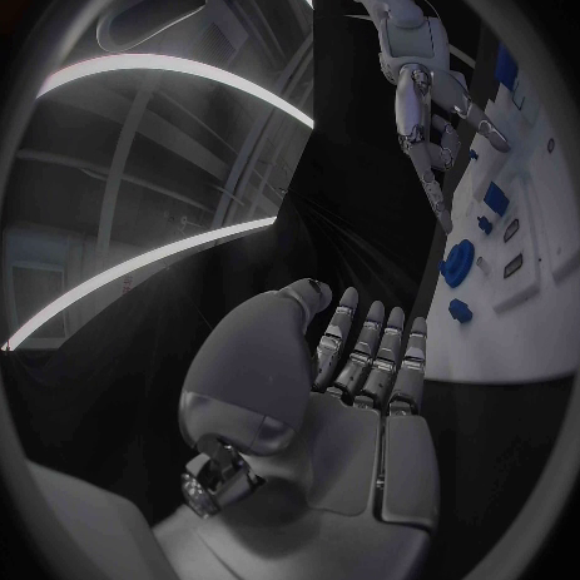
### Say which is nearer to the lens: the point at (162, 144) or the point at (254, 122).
Between the point at (162, 144) and the point at (254, 122), the one more in the foreground is the point at (162, 144).

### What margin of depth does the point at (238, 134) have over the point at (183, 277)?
The point at (238, 134) is more remote from the camera than the point at (183, 277) by 135 centimetres.

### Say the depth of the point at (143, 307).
The photo places the point at (143, 307) at a depth of 63 centimetres.

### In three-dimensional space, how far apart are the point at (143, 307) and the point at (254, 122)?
The actual distance between the point at (143, 307) and the point at (254, 122) is close to 277 centimetres.

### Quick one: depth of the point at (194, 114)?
The distance from the camera to the point at (194, 114) comes out to 150 centimetres.

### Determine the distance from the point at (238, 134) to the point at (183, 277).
The point at (238, 134) and the point at (183, 277) are 231 centimetres apart.

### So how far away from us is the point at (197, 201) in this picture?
Looking through the camera, the point at (197, 201) is about 219 centimetres away.

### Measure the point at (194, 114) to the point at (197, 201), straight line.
The Euclidean distance from the point at (194, 114) to the point at (197, 201) measures 99 centimetres.

